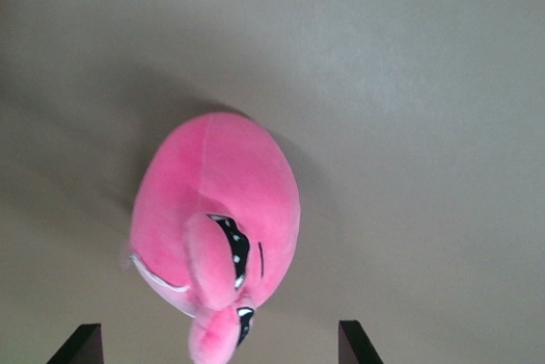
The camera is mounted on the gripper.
What's the approach distance from the fingertips to the bright pink toy?
Answer:
10.9 cm
What's the sideways correction so the jaws line up with the bright pink toy?
Answer:
0.9 cm to the left
